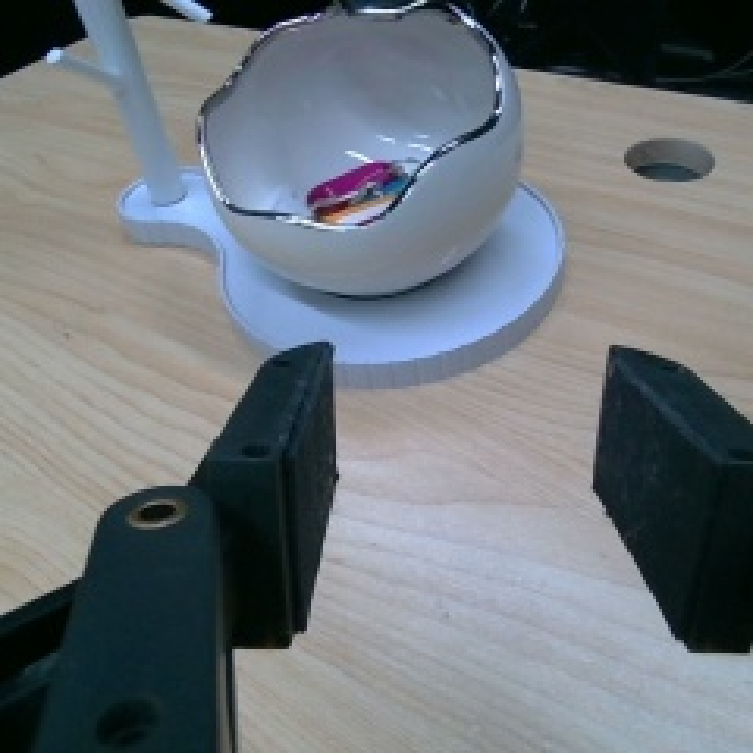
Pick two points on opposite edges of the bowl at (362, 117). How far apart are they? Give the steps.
Physical size ≈ 13.2 cm
Edges: (202, 149), (519, 149)
Size in pixels = 519 - 202 = 317 px
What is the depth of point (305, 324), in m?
0.302
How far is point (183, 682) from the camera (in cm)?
4.9
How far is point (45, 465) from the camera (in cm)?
27.9
